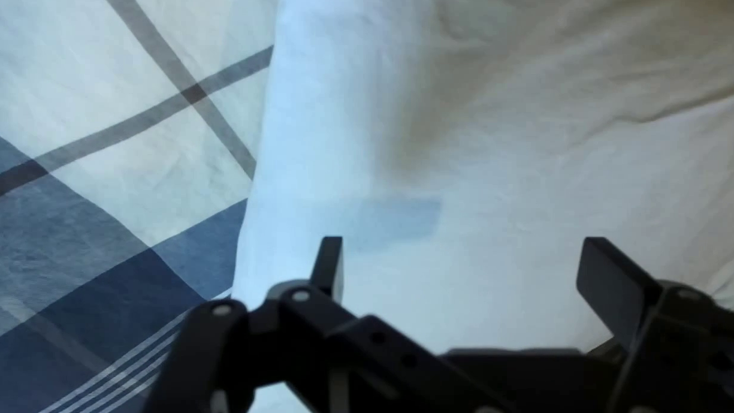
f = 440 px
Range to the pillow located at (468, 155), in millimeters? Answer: About 196 millimeters.
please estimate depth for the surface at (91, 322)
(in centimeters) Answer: About 27.6 centimeters.
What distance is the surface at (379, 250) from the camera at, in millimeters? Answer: About 210 millimeters.
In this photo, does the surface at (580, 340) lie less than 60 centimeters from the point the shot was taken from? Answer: Yes.
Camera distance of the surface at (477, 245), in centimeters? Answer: About 22.2 centimeters.
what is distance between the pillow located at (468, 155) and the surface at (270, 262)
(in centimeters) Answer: About 10.9 centimeters.
